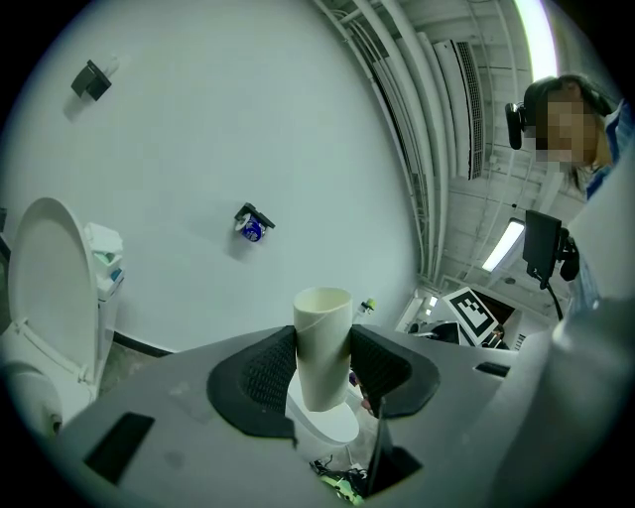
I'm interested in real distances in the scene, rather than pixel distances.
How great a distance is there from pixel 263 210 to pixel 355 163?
0.817m

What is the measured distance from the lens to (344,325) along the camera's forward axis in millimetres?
88

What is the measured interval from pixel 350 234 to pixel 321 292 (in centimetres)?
122.1

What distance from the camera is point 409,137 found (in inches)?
45.43

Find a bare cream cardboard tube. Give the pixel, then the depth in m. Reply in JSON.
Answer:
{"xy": [323, 342], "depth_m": 0.085}

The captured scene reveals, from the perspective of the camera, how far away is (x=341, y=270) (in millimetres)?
1361

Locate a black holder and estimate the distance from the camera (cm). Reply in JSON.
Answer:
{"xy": [260, 216], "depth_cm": 66.8}

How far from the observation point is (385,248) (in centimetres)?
181.3

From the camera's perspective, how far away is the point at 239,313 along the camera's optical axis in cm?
84.0

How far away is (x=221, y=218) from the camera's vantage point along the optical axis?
636 millimetres

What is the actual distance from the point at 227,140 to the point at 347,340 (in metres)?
0.847

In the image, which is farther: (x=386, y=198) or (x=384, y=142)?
(x=386, y=198)

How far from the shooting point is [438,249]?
7.648 ft

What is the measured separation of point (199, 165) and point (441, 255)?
3.410 meters

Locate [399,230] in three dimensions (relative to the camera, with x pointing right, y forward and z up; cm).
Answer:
(110.8, 194.2, 32.3)

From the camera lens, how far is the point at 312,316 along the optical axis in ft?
0.271

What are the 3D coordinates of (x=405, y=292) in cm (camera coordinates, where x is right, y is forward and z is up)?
(206.3, 329.1, -93.5)

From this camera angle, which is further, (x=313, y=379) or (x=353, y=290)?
(x=353, y=290)
